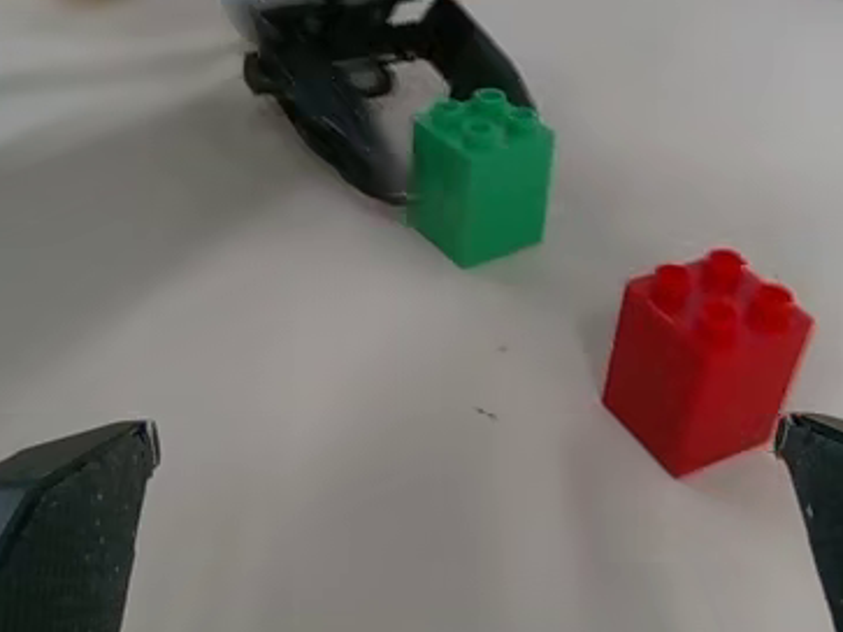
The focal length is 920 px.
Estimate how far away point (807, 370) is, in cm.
25.6
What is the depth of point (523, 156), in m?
0.278
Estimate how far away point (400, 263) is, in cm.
29.3
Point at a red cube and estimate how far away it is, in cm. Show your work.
Position in the image: (704, 356)
Opposite edges: (660, 463), (740, 255)
Size in the image = sqrt((740 - 660)^2 + (463 - 255)^2) = 223 px
True size ≈ 5.4 cm
Depth = focal length * true size / size in the image = 920 * 5.4 / 223 = 22.3 cm
